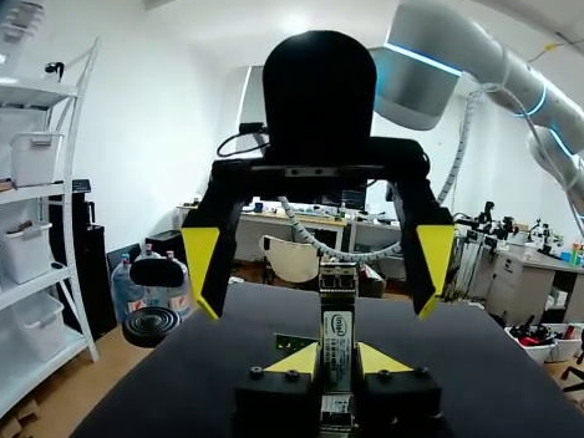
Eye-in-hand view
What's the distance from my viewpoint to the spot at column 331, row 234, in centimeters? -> 243.7 centimeters.
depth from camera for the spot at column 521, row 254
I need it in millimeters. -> Approximately 1347 millimeters.
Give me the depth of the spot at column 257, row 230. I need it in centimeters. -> Roughly 317.8 centimeters.
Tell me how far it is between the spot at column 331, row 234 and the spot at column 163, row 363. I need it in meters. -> Just about 2.199 meters.
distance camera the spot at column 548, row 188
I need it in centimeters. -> Estimated at 206.4 centimeters.
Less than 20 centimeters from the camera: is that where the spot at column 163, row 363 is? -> No
